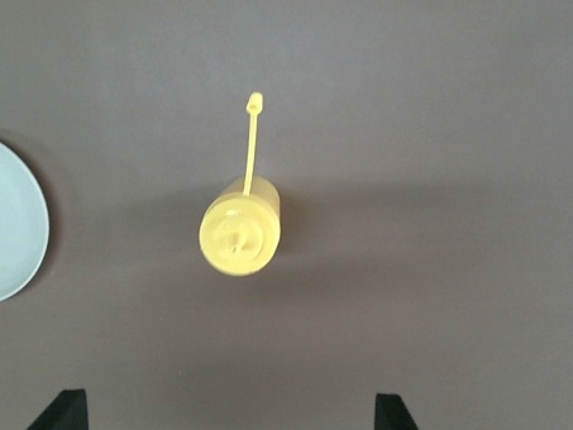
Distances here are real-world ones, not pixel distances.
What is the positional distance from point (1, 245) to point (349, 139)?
1.338 ft

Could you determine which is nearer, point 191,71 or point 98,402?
point 191,71

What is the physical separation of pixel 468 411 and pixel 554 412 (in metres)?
0.104

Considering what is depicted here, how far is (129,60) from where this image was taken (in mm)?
512

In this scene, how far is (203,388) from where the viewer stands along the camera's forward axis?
58.2cm

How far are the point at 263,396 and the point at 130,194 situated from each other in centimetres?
28.7

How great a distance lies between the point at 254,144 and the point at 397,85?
0.533 ft

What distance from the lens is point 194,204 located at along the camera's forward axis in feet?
1.771

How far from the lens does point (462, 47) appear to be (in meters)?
0.515

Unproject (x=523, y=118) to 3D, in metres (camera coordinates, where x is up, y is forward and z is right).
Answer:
(0.102, 0.529, 0.250)

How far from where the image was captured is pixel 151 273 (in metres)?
0.554

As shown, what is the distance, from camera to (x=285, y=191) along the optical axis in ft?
1.769

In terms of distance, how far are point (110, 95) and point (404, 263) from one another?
37.1cm

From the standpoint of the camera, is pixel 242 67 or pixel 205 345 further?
pixel 205 345

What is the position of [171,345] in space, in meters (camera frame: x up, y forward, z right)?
(-0.155, 0.571, -0.137)

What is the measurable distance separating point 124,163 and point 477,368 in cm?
47.1

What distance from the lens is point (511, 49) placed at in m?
0.516

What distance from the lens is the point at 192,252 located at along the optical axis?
55.0cm

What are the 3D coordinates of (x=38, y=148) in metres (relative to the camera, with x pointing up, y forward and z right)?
(0.073, 0.527, -0.273)

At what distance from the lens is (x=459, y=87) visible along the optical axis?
0.522 meters
